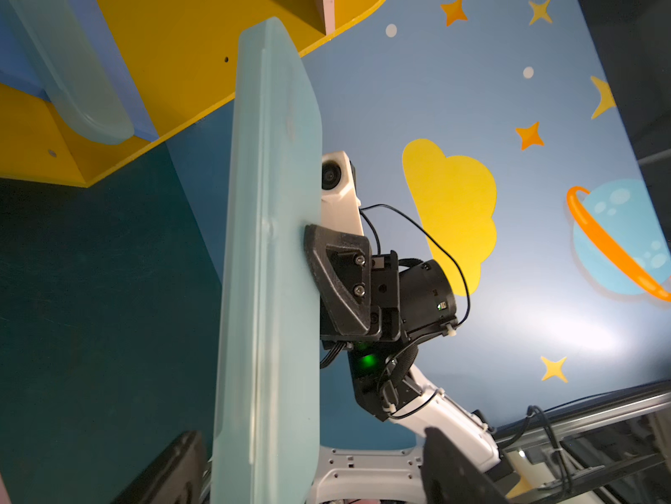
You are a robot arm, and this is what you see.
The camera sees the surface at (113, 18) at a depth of 360mm.
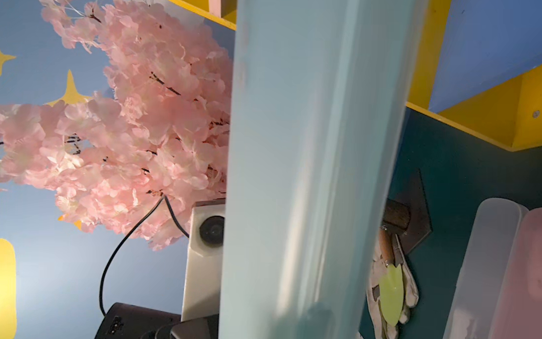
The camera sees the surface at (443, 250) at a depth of 488mm.
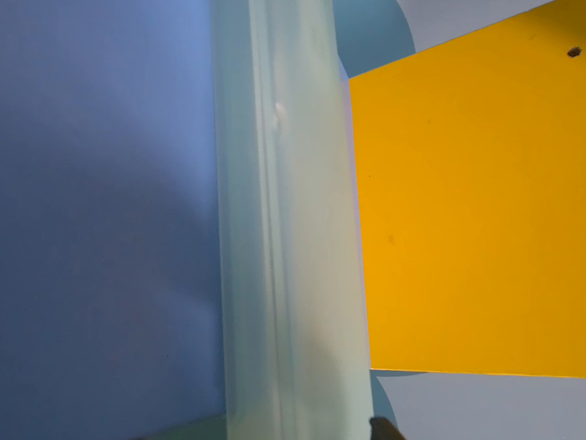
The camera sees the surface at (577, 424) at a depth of 428mm.
